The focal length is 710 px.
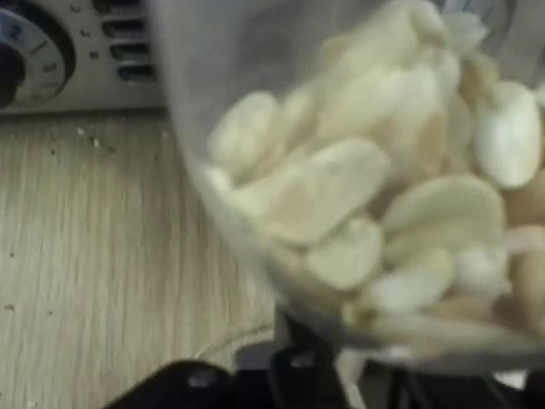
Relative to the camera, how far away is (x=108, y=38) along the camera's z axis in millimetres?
230

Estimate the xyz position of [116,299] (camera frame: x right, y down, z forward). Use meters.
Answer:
(-0.051, 0.031, 0.225)

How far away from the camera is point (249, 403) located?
0.122 m

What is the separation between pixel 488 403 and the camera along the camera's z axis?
0.115 metres

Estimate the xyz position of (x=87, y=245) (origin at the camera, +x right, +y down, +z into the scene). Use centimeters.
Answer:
(-6.4, 1.4, 23.8)

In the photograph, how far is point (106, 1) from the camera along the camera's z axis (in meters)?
0.220

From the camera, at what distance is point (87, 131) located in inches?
10.46

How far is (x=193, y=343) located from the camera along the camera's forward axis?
215 mm

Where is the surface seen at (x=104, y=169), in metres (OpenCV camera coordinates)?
(-0.062, -0.013, 0.254)

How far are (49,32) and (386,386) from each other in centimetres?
15.3

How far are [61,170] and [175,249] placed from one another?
58 millimetres

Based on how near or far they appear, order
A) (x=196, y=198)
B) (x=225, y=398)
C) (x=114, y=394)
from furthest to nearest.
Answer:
1. (x=196, y=198)
2. (x=114, y=394)
3. (x=225, y=398)

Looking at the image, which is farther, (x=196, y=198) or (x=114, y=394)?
(x=196, y=198)

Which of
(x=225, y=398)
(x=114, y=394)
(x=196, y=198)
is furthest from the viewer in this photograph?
(x=196, y=198)

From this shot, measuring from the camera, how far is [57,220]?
245 millimetres

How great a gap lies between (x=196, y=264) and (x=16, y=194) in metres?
0.076

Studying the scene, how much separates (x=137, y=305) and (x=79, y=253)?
1.20 inches

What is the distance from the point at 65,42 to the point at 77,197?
0.054m

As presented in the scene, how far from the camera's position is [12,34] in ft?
0.719

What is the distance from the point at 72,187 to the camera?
0.252 m

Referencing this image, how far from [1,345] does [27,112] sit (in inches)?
3.87
